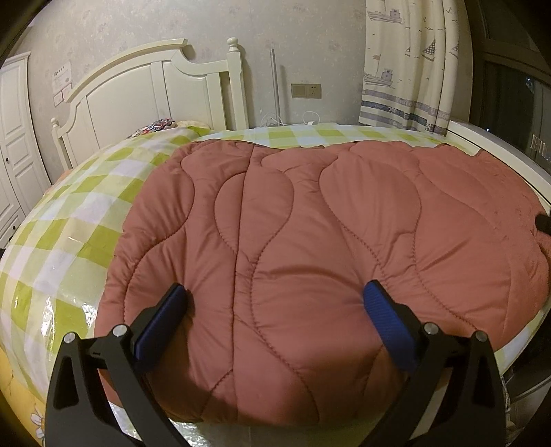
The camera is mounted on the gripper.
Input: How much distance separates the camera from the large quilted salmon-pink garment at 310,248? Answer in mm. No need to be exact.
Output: About 117 millimetres.
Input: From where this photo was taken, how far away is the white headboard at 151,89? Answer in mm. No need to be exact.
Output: About 884 millimetres.
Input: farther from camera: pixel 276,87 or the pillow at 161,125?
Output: Pixel 276,87.
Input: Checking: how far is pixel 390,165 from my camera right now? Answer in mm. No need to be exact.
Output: About 165 millimetres.
